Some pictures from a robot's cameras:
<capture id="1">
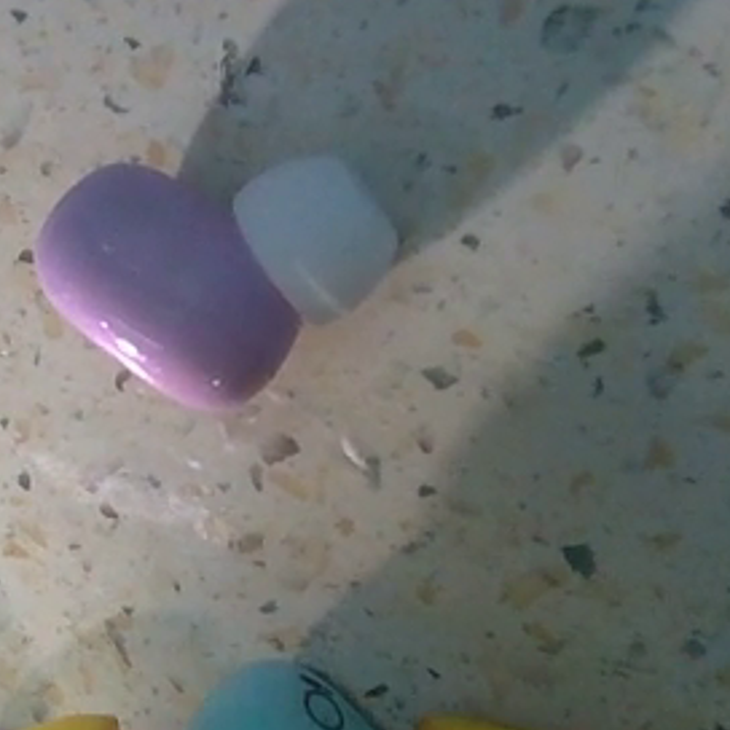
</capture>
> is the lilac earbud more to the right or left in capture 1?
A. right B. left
B
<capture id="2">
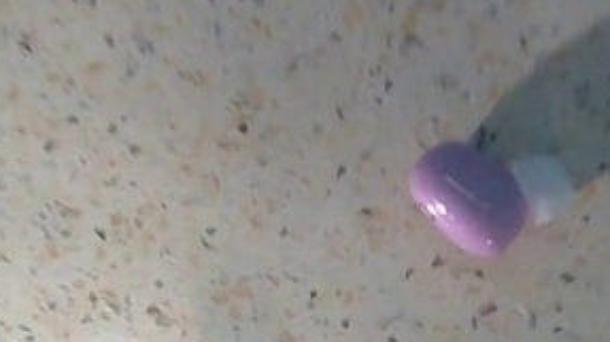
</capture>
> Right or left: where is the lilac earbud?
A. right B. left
A
